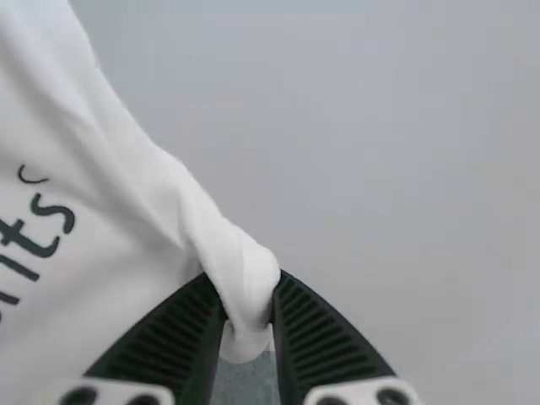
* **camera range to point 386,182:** 36.3 centimetres
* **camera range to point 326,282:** 42.6 centimetres
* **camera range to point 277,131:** 34.1 centimetres
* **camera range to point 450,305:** 42.1 centimetres
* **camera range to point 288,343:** 9.3 centimetres
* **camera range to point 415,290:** 42.1 centimetres
